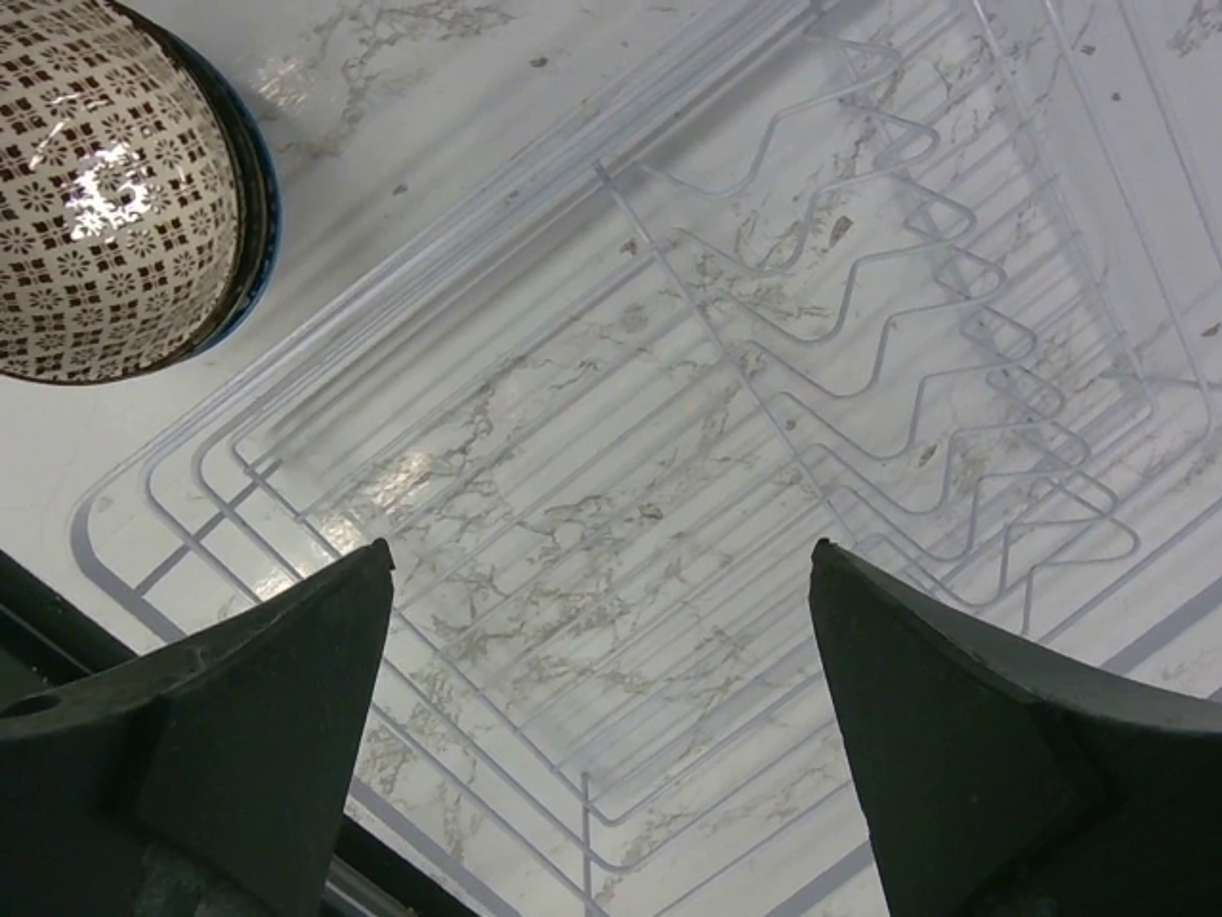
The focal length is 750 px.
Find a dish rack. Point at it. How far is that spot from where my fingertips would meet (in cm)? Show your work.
Where the fingertips would meet: at (598, 564), depth ≈ 14.9 cm
Dish rack: at (829, 281), depth ≈ 35.7 cm
Forward = object depth - fingertip depth = 35.7 - 14.9 = 20.8 cm
Right of the fingertips ≈ 10.8 cm
Down from the fingertips ≈ -10.6 cm
Distance = √(forward² + right² + down²) = √(20.8² + 10.8² + (-10.6)²) = 25.7 cm
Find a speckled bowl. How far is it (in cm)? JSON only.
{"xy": [138, 186], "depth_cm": 20.6}
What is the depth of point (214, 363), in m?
0.320
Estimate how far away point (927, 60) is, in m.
0.336
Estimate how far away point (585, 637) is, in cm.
38.8
